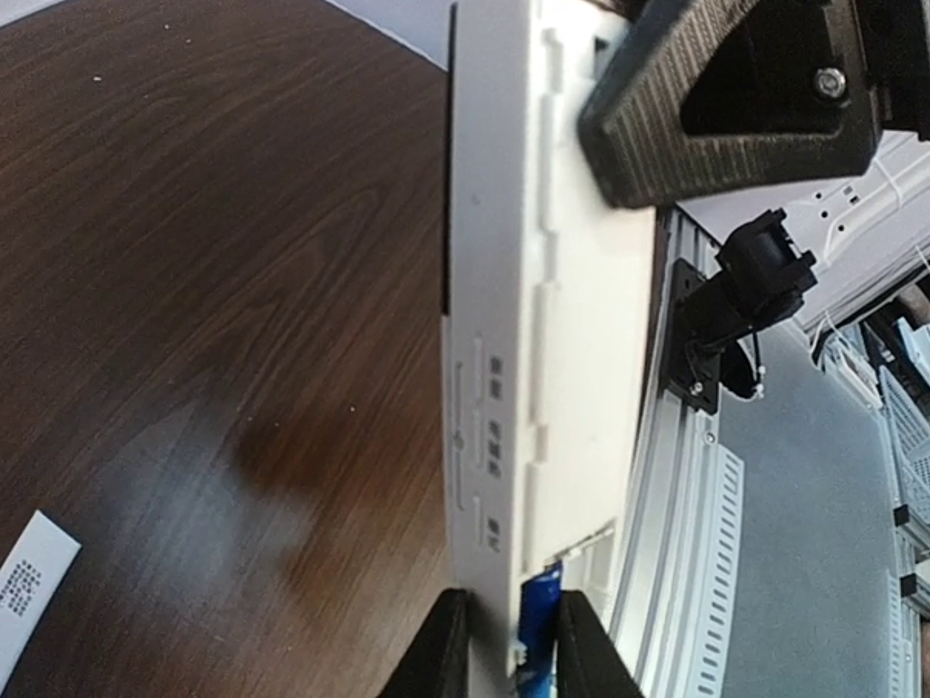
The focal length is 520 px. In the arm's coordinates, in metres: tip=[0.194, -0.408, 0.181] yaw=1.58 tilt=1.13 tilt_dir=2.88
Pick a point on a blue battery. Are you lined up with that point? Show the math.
Blue battery: at (542, 590)
Where the gripper would land if lowered vertically: (511, 612)
Offset right in the image ≈ -0.003 m
Offset up in the image ≈ 0.002 m
Image right, in the arm's axes = (cos(yaw), sin(yaw)) = (cos(1.58), sin(1.58)) = (-0.009, 1.000)
Image up, in the arm's axes = (-sin(yaw), cos(yaw)) = (-1.000, -0.009)
Move = offset right × image right + offset up × image up = -0.003 × (-0.009, 1.000) + 0.002 × (-1.000, -0.009) = (-0.002, -0.003) m
Goal = tip + move = (0.194, -0.408) + (-0.002, -0.003) = (0.192, -0.411) m
Length of the move = √((-0.002)² + (-0.003)²) = 0.004 m
Lined up (within 0.02 m)? 0.004 < 0.02, so yes
